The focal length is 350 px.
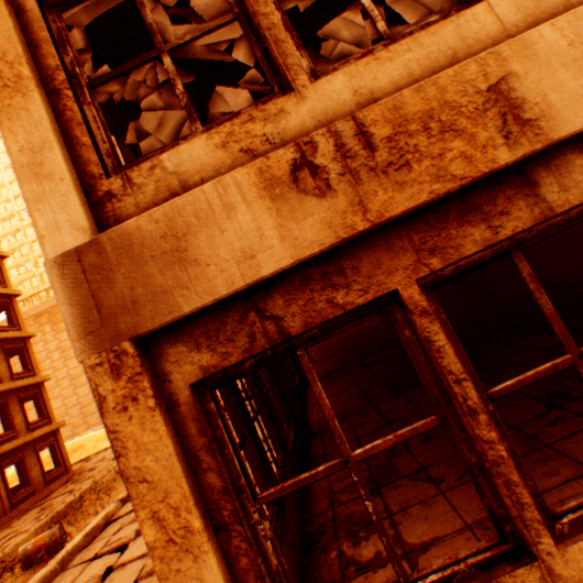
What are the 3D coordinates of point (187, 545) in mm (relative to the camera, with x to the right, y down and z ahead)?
(-564, 1352, 1961)

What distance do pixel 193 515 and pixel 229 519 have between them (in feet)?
0.74

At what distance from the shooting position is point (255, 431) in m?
3.84

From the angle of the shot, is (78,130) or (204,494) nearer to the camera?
(204,494)

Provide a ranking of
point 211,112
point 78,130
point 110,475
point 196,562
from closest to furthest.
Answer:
point 196,562 < point 78,130 < point 211,112 < point 110,475

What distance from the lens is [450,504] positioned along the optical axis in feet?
11.2

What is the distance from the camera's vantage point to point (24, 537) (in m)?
12.1

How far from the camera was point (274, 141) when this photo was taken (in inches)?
87.3

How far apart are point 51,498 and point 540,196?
23319 millimetres

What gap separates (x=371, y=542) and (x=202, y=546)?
81.3 inches

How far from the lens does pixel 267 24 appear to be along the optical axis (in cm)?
227

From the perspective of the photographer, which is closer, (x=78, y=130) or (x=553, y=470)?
(x=78, y=130)

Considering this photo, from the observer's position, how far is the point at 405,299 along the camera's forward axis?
2.13m

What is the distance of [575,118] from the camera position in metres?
2.04

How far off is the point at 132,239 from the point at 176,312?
0.53m

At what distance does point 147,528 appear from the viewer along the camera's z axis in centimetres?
197

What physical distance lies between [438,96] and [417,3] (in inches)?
182

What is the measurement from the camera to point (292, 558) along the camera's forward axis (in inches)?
127

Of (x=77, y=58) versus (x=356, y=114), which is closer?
(x=356, y=114)

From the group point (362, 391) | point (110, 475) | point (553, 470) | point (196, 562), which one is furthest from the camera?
point (110, 475)

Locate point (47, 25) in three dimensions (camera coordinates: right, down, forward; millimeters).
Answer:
(-1773, -1934, 2343)

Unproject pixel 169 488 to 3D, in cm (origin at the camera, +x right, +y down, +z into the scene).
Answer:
(-67, 108, 198)

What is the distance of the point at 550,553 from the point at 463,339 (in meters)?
7.28
